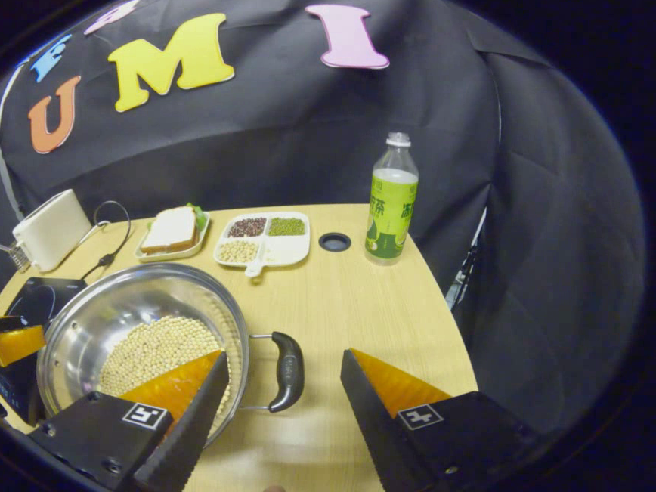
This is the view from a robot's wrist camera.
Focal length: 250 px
Depth reading at point (357, 366) in centimetres? Roughly is fine.
12 centimeters

hey which is further back, point (122, 392) or point (109, 117)
point (109, 117)

Need depth of point (290, 279) from the camera. (Unit: centimetres) Roughly is fine.
34 centimeters

Range to point (286, 209) in centimetres? Roughly is fine.
52 centimeters

So how far away from us is point (182, 197) in this picture in centimetres? Roughly is fine.
59 centimeters

how far away is point (451, 199) from the camera in this shot
(Unit: centimetres) Roughly is fine.
66 centimeters

